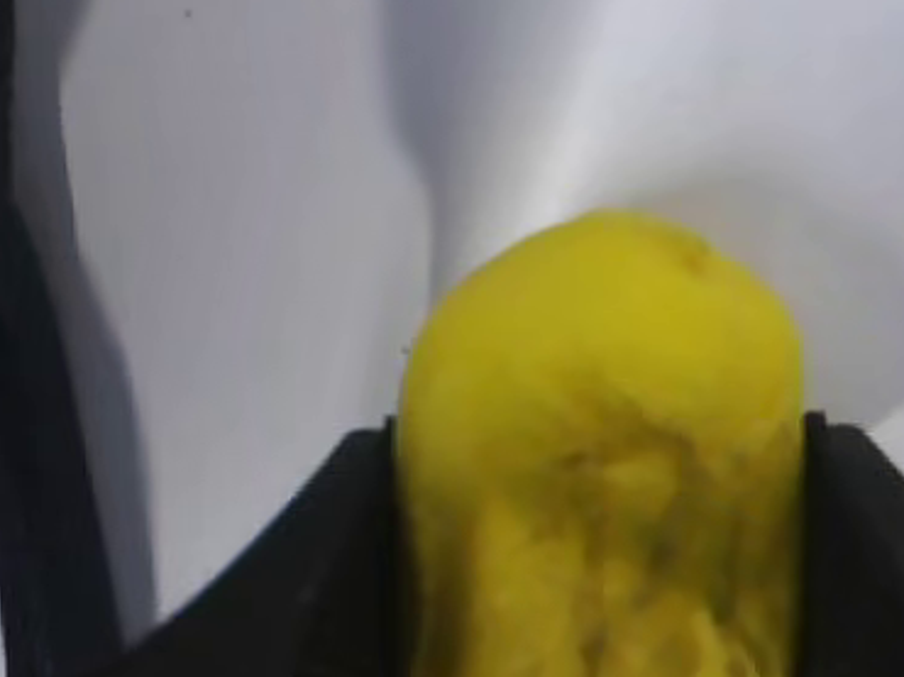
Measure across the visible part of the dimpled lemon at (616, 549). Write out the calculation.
True span ≈ 3.6 cm
Opposite edges: (409, 549), (797, 549)
Apparent span = 797 - 409 = 388 px
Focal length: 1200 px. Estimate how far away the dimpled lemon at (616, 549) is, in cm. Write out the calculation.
Distance from the camera = focal length · true span / apparent span = 1200 · 3.6 / 388 = 11.1 cm
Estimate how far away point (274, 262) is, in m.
0.154
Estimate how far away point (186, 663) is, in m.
0.077
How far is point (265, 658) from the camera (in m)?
0.077
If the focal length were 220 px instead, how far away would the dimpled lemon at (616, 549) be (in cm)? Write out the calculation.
Distance from the camera = focal length · true span / apparent span = 220 · 3.6 / 388 = 2.0 cm
